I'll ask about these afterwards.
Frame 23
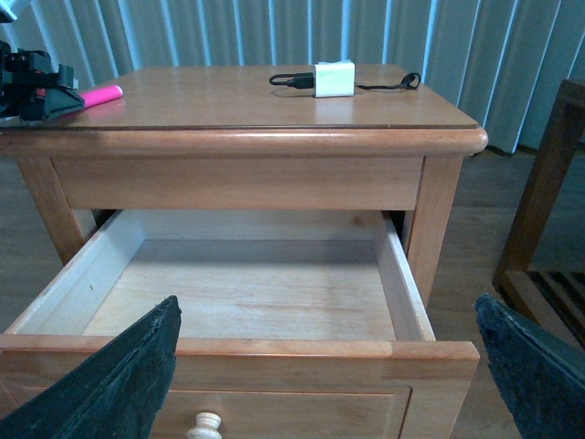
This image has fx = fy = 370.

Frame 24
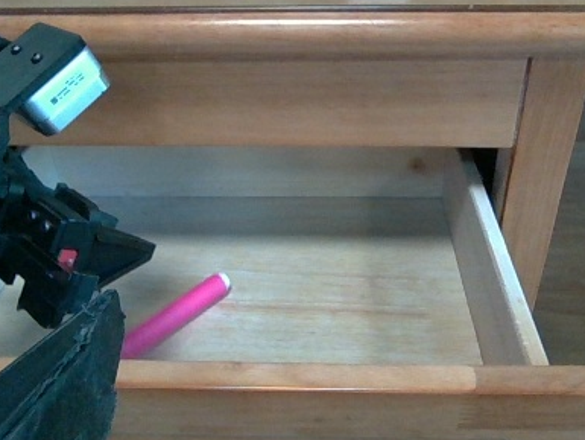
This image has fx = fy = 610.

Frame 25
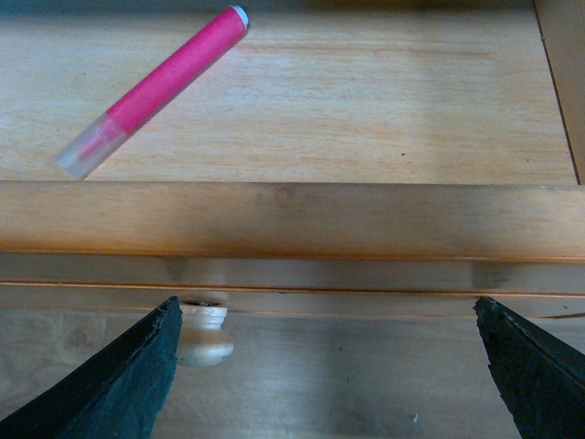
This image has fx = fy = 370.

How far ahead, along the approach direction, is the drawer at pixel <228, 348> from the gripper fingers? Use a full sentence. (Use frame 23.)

Depth-wise, along the approach, the drawer at pixel <228, 348> lies in front of the fingers by 3.5 inches.

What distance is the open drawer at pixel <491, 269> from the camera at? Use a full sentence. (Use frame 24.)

The camera is separated from the open drawer at pixel <491, 269> by 14.0 inches.

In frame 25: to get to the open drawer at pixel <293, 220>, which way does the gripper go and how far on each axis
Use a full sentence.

In the end effector's own frame, reaching the open drawer at pixel <293, 220> takes a move of 0.3 inches to the left, 1.3 inches up and 0.5 inches back.

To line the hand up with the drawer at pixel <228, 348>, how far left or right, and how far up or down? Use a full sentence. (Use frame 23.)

Along its own axes, the gripper should go toward the drawer at pixel <228, 348> by 2.0 inches to the left and 4.7 inches down.

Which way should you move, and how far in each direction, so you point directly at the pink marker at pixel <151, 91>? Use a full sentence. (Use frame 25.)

Centering the claw on the pink marker at pixel <151, 91> means moving it 3.3 inches to the left and 1.4 inches up.

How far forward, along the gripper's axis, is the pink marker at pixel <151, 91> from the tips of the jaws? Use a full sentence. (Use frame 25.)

Ignoring sideways offset, the pink marker at pixel <151, 91> is ahead of the fingertips along the tool axis by 4.9 inches.

